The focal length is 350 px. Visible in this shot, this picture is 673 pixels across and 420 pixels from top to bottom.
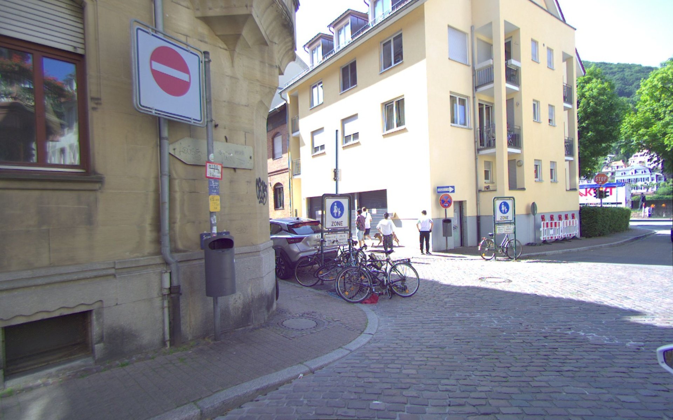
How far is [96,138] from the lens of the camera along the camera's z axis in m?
3.71

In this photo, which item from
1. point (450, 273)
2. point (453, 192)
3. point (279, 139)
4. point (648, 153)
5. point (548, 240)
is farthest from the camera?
point (648, 153)

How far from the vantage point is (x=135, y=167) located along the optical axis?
3.98 metres

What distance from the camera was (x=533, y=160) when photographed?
16.8m

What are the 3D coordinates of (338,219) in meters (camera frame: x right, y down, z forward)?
(-0.01, 0.18, 8.71)

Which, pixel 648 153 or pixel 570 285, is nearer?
pixel 570 285

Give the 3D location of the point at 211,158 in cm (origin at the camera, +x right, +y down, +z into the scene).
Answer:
(-165, -67, 447)

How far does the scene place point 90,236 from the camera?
366cm

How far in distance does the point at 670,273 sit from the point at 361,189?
12.1 metres

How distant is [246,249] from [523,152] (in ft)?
50.0

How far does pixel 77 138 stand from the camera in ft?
12.6

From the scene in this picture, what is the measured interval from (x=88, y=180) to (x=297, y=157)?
67.3 feet

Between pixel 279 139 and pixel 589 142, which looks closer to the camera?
pixel 279 139

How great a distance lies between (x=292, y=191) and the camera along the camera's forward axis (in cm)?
2369

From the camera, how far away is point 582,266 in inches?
363

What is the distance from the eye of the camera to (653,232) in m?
20.2

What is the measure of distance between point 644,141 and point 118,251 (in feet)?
158

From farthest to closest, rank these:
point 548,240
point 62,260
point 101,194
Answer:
point 548,240 > point 101,194 > point 62,260

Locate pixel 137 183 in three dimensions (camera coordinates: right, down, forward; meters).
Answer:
(-2.34, -0.32, 4.01)

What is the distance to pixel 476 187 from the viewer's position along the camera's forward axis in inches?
627

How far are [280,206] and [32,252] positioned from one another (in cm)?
2180

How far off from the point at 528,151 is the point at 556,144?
120 inches

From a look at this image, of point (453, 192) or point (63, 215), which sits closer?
point (63, 215)
